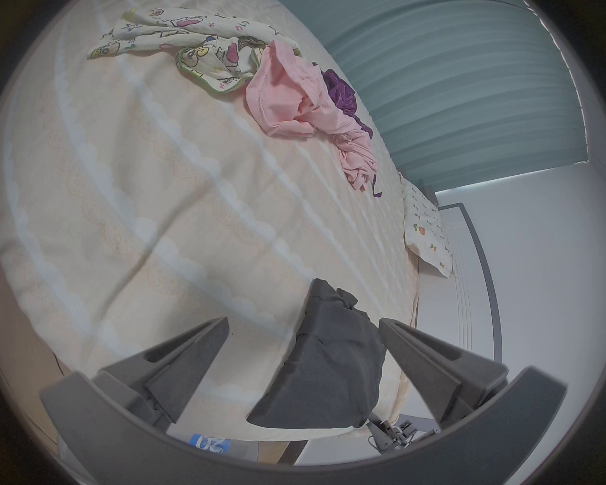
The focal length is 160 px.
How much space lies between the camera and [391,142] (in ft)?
4.01

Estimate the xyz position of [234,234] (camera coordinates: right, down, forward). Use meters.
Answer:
(-0.064, -0.008, 0.147)

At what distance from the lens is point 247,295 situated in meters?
0.14

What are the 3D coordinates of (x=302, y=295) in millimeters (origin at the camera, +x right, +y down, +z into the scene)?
(-1, 64, 196)

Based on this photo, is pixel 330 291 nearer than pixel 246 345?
No

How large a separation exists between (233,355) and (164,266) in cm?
9.5

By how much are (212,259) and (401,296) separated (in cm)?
67.5

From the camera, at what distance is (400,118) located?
102.5cm

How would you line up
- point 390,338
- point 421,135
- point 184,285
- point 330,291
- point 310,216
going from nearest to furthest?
point 390,338 → point 184,285 → point 330,291 → point 310,216 → point 421,135

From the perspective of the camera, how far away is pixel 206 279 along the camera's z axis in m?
0.12

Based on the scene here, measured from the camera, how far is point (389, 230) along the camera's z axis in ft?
1.77

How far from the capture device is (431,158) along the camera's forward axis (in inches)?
45.10

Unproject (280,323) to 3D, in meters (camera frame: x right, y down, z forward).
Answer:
(-0.024, 0.087, 0.165)

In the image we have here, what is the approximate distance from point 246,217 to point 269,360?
0.15 metres

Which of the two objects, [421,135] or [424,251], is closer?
[424,251]

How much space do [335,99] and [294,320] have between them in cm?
43.6

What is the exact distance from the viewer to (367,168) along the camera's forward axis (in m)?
0.33

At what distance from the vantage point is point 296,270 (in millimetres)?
196

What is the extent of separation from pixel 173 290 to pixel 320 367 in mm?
174

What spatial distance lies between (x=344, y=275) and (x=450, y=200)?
1550mm

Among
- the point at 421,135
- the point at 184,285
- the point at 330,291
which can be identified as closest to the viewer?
the point at 184,285

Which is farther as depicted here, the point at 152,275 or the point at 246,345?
the point at 246,345

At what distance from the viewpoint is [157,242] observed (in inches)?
3.81
